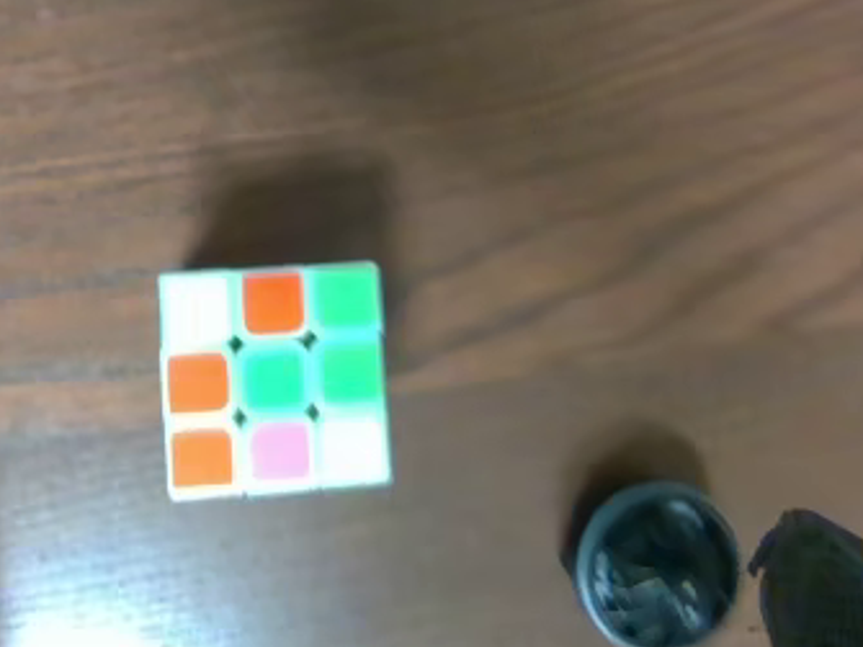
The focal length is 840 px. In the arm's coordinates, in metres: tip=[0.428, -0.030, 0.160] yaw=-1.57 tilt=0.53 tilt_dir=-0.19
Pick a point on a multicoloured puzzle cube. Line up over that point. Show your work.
Multicoloured puzzle cube: pixel (271, 331)
Spot straight below the gripper: (309, 443)
Offset right in the picture ≈ -0.010 m
Offset up in the picture ≈ 0.028 m
Picture right, in the arm's axes = (cos(yaw), sin(yaw)) = (cos(-1.57), sin(-1.57)) = (0.001, -1.000)
Picture up, in the arm's axes = (-sin(yaw), cos(yaw)) = (1.000, 0.001)
Move = offset right * picture right + offset up * picture up = -0.010 * (0.001, -1.000) + 0.028 * (1.000, 0.001) = (0.028, 0.010) m
New position = tip + move = (0.428, -0.030) + (0.028, 0.010) = (0.456, -0.020) m
Length of the move = sqrt(0.028^2 + 0.010^2) = 0.030 m
Lined up already (within 0.02 m)? 0.030 >= 0.02, so no
